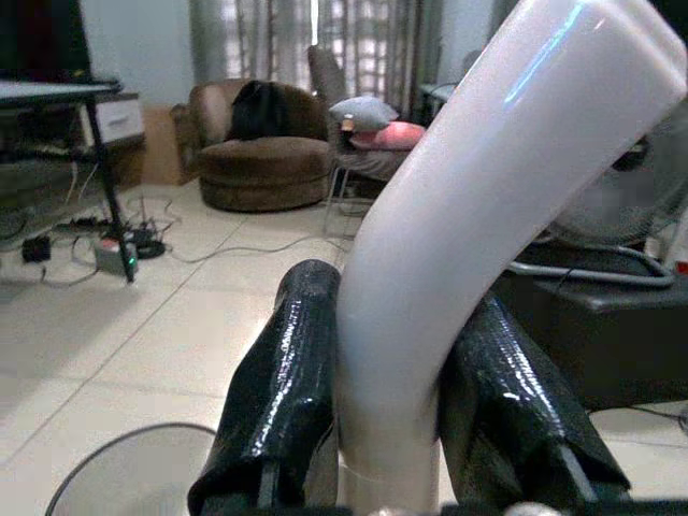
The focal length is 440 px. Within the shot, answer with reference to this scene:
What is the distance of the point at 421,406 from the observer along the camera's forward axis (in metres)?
0.074

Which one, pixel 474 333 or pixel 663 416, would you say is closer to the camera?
pixel 474 333

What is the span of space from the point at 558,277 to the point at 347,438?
103.2 cm

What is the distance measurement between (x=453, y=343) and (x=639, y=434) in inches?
44.79

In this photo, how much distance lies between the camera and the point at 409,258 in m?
0.065

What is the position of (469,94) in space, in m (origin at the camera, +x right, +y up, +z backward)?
(0.018, 0.023, -0.063)

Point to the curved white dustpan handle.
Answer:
[462,216]

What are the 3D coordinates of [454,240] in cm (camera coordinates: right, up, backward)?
(1.6, 0.2, -6.3)

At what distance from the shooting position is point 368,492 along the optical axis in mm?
85

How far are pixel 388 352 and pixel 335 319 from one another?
1.1cm

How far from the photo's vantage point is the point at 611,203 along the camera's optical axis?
957mm

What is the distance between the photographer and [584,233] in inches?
39.01

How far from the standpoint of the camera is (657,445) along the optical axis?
91.5 centimetres

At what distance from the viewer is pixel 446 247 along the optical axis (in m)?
0.063

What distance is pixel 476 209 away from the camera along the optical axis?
0.061 metres

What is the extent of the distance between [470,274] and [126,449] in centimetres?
71.7

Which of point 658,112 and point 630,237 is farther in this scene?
point 630,237
